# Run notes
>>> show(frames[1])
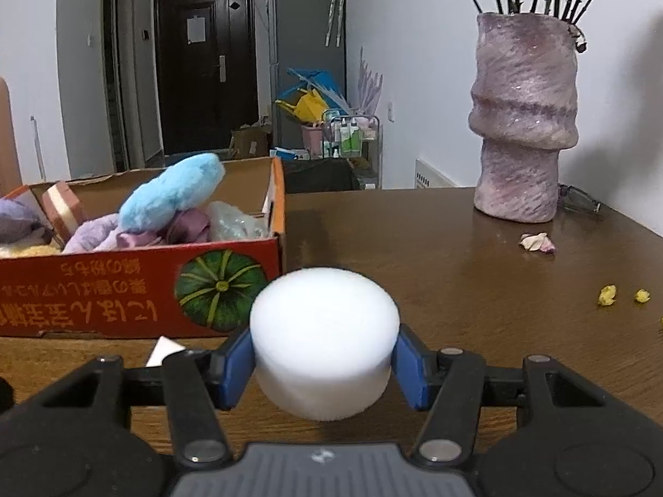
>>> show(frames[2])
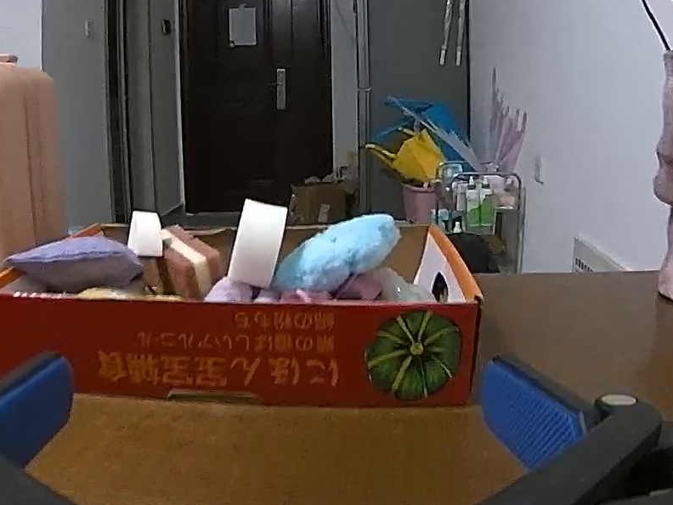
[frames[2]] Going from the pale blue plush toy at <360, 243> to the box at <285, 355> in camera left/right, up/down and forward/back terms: 52 millimetres to the left, 65 millimetres down and 53 millimetres back.
